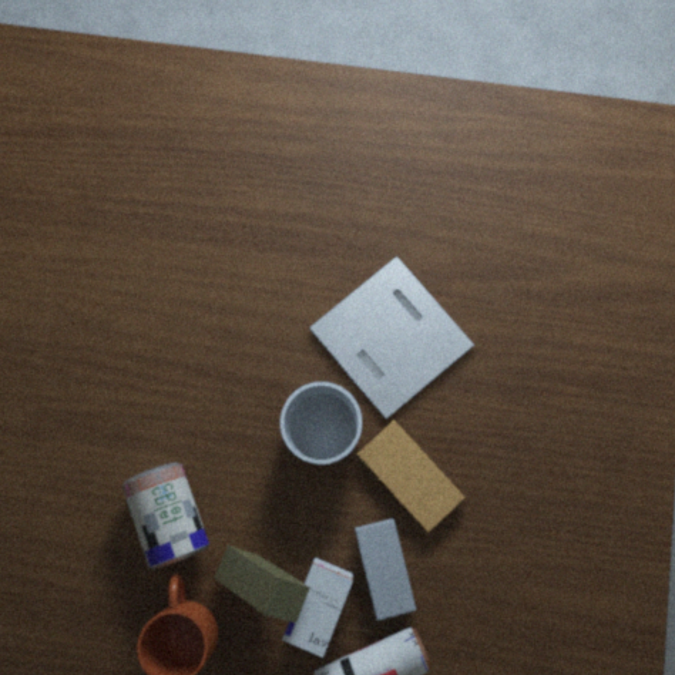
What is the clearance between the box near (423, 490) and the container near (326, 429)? 0.3 inches
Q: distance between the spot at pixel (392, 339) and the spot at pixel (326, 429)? 5.6 inches
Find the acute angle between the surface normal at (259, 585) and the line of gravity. 51°
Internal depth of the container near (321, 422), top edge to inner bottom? 3.0 inches
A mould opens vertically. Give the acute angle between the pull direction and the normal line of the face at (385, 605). 0°
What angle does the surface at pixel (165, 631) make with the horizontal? 1°
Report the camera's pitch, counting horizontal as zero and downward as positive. 80°
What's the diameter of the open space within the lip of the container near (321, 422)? 3.4 inches
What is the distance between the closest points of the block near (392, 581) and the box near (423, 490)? 0.8 inches
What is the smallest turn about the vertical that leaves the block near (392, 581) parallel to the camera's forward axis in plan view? 12°
